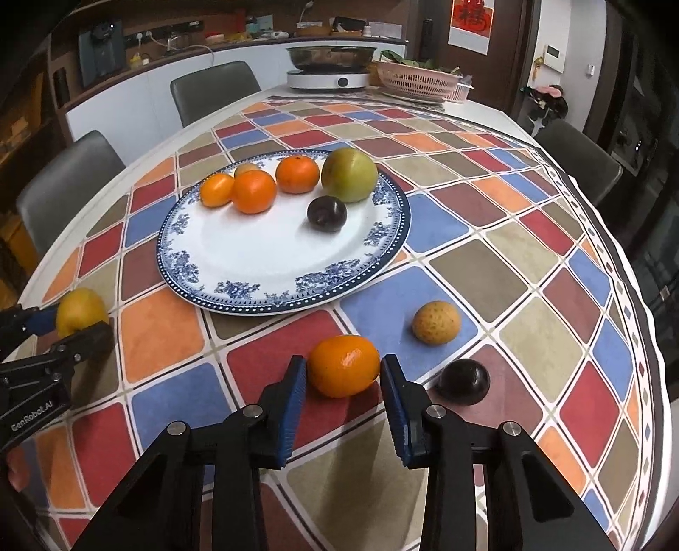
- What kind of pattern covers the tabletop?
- The tabletop is covered in a pattern of multicoloured diamonds.
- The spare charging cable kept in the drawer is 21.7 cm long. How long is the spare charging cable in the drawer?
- The spare charging cable is 21.7 cm long.
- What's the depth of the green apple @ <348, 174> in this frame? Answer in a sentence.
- The picture puts the green apple @ <348, 174> at a depth of 191 mm.
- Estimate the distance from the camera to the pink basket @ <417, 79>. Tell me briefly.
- The pink basket @ <417, 79> is at a depth of 457 mm.
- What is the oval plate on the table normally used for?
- Serving or holding food
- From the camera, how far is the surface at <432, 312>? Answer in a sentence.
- From the viewpoint of this photo, the surface at <432, 312> is 137 mm away.
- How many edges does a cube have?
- Twelve edges
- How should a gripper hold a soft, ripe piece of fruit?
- Gently, without squeezing hard
